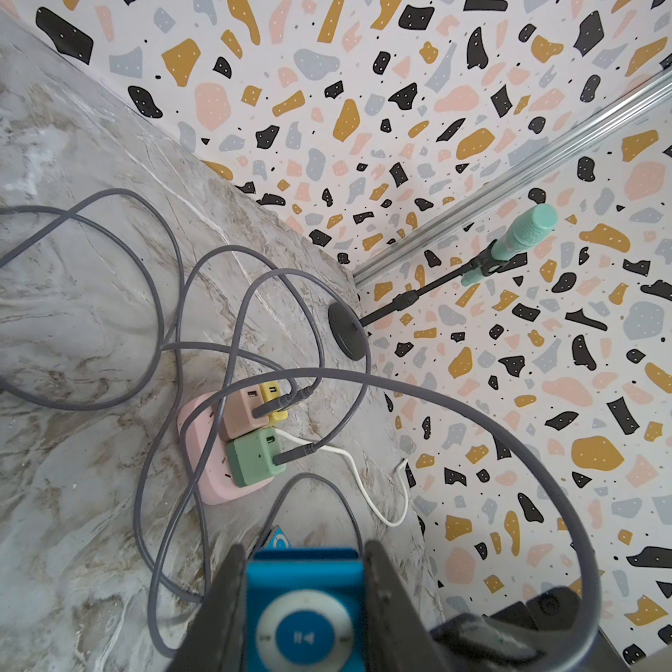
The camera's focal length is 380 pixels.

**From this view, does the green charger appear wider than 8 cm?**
Nope

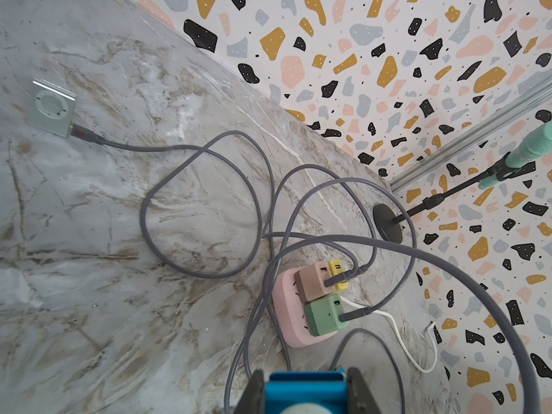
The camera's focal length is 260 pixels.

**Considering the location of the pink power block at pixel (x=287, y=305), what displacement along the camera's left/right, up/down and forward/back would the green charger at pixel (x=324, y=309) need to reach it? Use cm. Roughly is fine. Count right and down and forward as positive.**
(-5, 0, 0)

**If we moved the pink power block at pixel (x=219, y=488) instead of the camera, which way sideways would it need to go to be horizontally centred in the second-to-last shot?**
right

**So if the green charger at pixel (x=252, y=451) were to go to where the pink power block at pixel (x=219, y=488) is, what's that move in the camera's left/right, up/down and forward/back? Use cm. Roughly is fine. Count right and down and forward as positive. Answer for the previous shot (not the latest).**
(-3, 3, 0)

